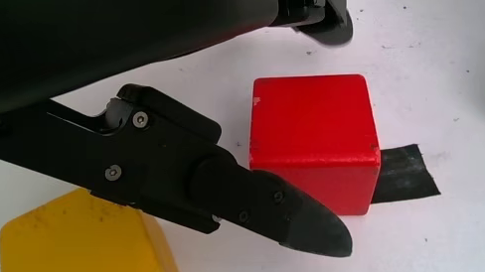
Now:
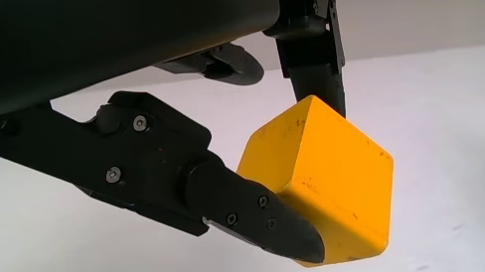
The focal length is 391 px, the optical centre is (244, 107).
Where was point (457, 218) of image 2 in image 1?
[374, 4]
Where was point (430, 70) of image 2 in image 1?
out of view
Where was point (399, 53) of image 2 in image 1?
out of view
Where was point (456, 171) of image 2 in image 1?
out of view
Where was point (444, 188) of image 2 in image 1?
out of view
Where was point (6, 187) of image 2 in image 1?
out of view
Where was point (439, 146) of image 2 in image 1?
out of view
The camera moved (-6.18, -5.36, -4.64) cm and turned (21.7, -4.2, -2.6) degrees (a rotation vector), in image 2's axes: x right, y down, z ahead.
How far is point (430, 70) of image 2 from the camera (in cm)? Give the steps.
In image 1: out of view, so can't triangulate
Estimated depth ≈ 51.9 cm
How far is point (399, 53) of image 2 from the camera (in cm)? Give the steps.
In image 1: out of view, so can't triangulate
Estimated depth ≈ 53.1 cm
